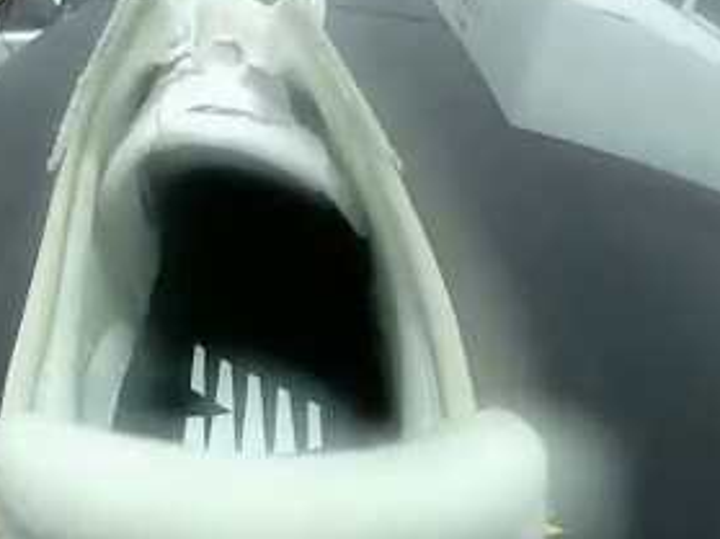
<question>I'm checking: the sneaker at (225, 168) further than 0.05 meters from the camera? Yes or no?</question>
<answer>Yes</answer>
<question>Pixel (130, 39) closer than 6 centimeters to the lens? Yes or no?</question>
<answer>No</answer>
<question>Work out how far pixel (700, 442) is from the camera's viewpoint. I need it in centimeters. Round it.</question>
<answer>19 centimeters</answer>
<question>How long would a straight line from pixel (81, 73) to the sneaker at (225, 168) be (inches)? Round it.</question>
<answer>11 inches</answer>
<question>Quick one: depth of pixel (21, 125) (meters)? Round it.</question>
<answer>0.25 meters</answer>
